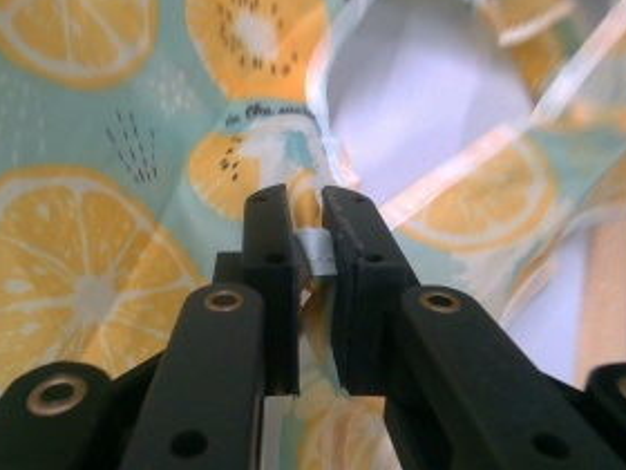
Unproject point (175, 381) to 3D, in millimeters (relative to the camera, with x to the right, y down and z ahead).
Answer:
(-16, 17, 56)

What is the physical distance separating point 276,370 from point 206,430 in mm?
35

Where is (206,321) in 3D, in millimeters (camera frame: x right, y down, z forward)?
(-15, 12, 67)

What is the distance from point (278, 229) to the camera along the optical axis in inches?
3.65

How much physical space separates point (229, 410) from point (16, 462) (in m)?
0.02

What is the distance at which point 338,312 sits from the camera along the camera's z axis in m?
0.09

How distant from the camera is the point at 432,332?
0.218 feet

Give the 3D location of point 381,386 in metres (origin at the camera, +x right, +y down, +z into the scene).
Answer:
(0.012, 0.026, 0.084)

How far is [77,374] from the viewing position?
5.8cm

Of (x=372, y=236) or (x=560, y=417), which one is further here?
(x=372, y=236)

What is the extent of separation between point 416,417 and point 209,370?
33mm

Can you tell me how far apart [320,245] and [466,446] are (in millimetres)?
49

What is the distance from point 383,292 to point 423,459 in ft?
0.09

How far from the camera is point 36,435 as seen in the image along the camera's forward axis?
0.159 ft

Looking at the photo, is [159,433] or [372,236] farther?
[372,236]

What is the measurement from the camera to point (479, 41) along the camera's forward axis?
22.6 centimetres

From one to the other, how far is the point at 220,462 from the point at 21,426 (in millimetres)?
23

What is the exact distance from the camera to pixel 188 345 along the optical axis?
0.06 metres

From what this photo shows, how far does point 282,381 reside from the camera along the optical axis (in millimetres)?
84

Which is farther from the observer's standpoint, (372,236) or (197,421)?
(372,236)

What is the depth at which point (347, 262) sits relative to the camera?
85 mm
